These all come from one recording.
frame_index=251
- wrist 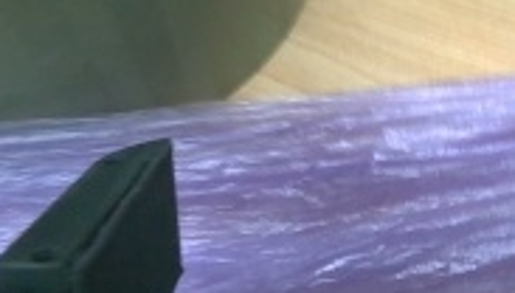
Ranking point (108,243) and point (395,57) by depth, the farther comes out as point (395,57).
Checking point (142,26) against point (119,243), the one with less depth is point (119,243).
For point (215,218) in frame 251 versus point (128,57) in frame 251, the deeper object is point (128,57) in frame 251.
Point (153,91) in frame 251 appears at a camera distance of 15.5 cm.
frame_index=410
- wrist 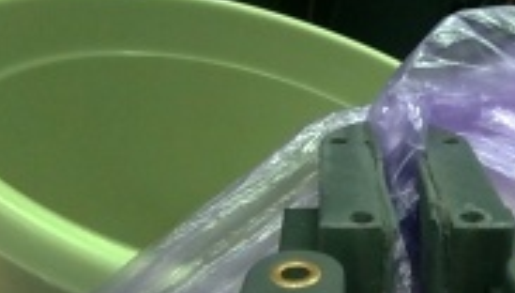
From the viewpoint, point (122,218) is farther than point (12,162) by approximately 5.4 cm.
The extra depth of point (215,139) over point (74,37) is 5.1 cm.
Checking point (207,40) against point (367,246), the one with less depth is point (367,246).
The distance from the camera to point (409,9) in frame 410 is 164.3 cm.
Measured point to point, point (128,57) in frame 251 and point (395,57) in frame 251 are 7.5 cm apart.
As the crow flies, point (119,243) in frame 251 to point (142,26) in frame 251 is 7.5 cm.
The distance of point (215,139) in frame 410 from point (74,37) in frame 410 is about 8.7 cm.
